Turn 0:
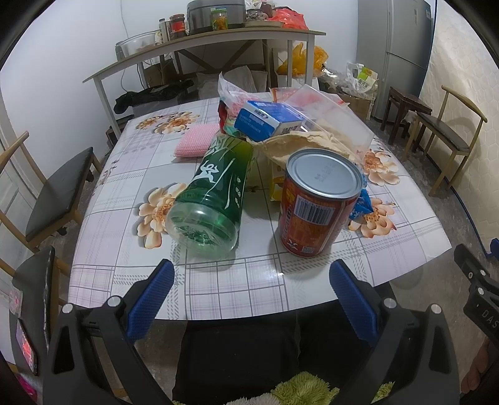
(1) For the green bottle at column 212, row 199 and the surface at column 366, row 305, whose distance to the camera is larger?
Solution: The green bottle at column 212, row 199.
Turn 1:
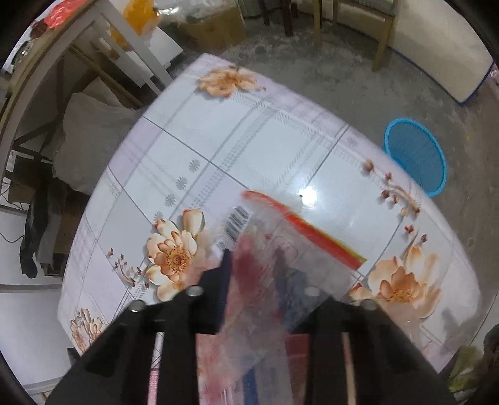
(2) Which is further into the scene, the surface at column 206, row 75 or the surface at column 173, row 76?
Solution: The surface at column 173, row 76.
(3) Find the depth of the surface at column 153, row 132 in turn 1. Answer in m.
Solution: 0.233 m.
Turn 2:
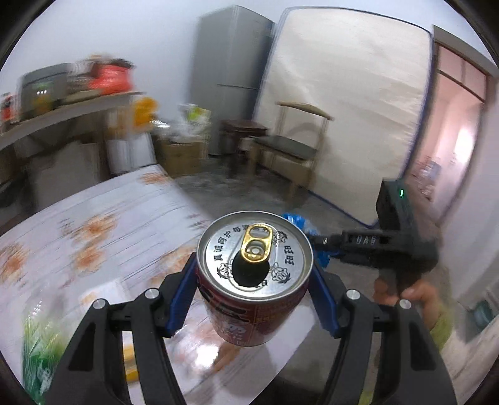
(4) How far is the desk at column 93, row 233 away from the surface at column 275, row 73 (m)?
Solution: 1.863 m.
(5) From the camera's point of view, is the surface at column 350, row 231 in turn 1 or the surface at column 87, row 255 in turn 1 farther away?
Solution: The surface at column 87, row 255 in turn 1.
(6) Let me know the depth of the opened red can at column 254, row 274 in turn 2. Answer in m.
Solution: 0.089 m.
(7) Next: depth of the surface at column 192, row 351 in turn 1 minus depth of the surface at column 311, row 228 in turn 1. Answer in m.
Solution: -0.119 m.
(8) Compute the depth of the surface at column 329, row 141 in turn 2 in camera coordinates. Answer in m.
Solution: 1.357 m.
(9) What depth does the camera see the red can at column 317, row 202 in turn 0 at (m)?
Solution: 0.132 m.
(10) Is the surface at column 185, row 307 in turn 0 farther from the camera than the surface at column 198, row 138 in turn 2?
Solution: No.
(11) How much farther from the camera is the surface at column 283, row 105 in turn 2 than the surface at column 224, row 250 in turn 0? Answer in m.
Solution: 1.098 m.
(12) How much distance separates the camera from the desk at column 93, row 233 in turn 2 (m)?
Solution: 0.300 m.
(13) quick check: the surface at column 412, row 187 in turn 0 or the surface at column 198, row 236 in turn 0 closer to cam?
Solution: The surface at column 198, row 236 in turn 0.
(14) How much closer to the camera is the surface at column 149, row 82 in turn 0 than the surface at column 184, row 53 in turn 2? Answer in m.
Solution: 0.277 m.
